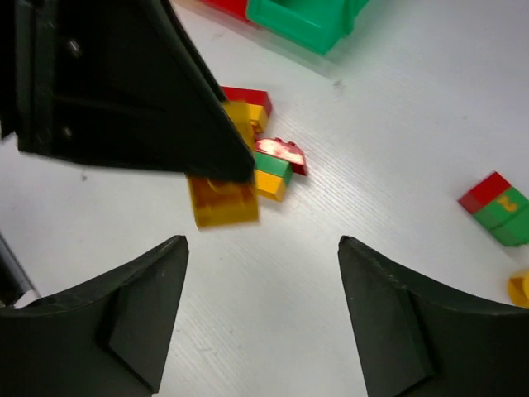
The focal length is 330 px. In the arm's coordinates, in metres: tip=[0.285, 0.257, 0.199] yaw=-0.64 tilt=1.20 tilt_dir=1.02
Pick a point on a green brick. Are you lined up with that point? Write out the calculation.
Green brick: pixel (509, 204)
Going straight down, the gripper lands at: (309, 280)
Offset right in the image ~ 0.180 m
Offset up in the image ~ 0.057 m
Image right, in the arm's axes = (cos(yaw), sin(yaw)) = (cos(-0.64), sin(-0.64)) = (0.802, -0.597)
Image up, in the arm's axes = (-sin(yaw), cos(yaw)) = (0.597, 0.802)
Move = offset right * image right + offset up * image up = 0.180 * (0.802, -0.597) + 0.057 * (0.597, 0.802) = (0.178, -0.062) m
Target = tip + move = (0.285, 0.257) + (0.178, -0.062) = (0.463, 0.195) m
Length of the move = sqrt(0.178**2 + (-0.062)**2) = 0.188 m
Lined up (within 0.02 m)? 0.188 >= 0.02, so no
